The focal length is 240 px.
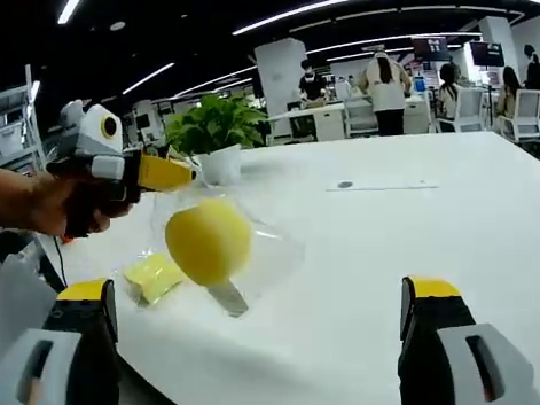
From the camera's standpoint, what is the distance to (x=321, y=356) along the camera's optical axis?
0.719 ft

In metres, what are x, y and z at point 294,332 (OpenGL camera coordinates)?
(0.030, -0.157, -0.260)

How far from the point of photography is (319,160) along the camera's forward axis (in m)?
0.894

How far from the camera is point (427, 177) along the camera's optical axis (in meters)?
0.538

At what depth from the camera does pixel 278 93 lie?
504.4 cm

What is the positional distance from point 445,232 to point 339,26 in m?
5.900

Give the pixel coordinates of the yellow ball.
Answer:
(208, 239)

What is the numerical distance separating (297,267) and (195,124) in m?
0.592

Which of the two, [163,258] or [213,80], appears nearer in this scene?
[163,258]

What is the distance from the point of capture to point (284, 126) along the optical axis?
435.5 centimetres

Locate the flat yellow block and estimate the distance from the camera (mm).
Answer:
(153, 277), 353 mm

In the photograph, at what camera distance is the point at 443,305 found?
0.070m

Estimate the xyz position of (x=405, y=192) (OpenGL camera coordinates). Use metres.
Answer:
(0.317, 0.017, -0.503)

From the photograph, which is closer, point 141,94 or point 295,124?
point 295,124

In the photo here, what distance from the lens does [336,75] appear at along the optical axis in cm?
523.6

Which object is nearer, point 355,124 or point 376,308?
point 376,308

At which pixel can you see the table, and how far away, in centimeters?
[440, 249], 30.6 centimeters

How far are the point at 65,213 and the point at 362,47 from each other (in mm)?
6457

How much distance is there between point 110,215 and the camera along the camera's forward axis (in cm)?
22.8

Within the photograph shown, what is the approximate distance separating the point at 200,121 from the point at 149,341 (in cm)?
66.7
